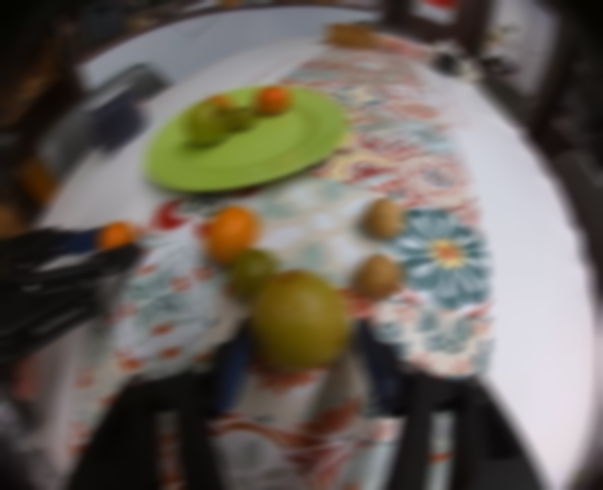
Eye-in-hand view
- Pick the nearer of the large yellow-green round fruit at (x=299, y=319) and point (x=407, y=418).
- Point (x=407, y=418).
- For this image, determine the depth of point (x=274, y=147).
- 20.2 centimetres.
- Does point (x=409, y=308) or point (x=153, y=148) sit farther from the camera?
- Point (x=153, y=148).
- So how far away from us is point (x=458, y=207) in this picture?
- 17.9 centimetres.
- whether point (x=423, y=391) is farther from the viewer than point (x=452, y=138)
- No.
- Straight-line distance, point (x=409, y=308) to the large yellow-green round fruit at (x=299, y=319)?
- 8.4 centimetres.
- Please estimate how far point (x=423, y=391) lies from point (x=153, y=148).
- 29.3 centimetres.
